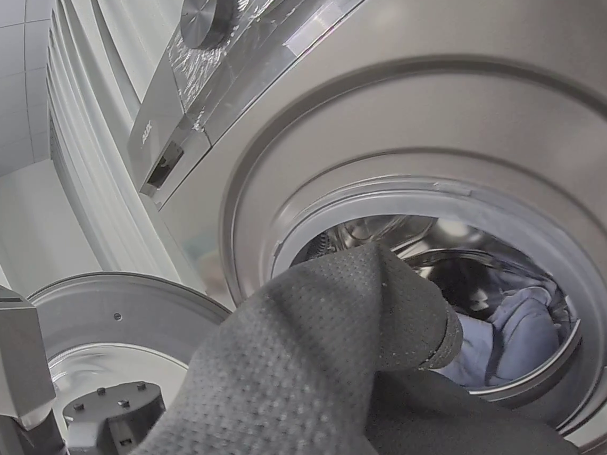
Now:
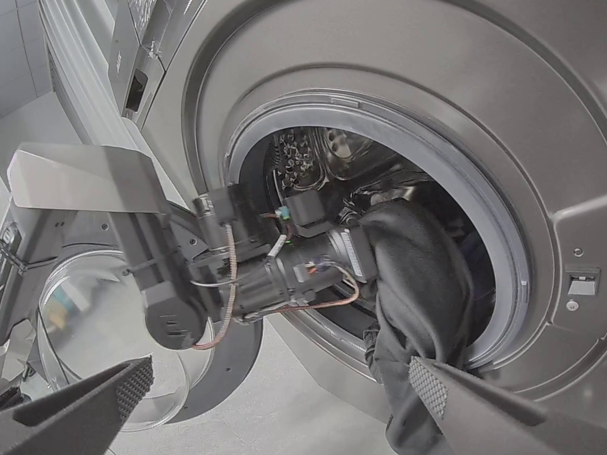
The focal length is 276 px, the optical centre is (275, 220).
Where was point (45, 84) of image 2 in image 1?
[43, 152]
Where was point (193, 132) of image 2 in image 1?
[231, 216]
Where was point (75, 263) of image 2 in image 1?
[76, 355]
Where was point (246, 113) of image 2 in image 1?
[311, 198]
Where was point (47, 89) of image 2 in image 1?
[44, 156]
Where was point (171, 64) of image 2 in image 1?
[221, 139]
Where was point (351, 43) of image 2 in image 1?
[461, 128]
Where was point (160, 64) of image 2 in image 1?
[206, 137]
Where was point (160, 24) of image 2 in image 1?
[217, 92]
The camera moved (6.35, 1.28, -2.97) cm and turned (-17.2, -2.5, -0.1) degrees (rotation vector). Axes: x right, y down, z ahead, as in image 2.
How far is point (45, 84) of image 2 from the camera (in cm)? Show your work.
Match in image 1: (43, 152)
Lens distortion: too large to triangulate
Depth by eye ≈ 295.3 cm
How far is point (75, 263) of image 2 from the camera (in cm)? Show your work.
Match in image 1: (76, 355)
Lens distortion: too large to triangulate
Depth by eye ≈ 35.2 cm
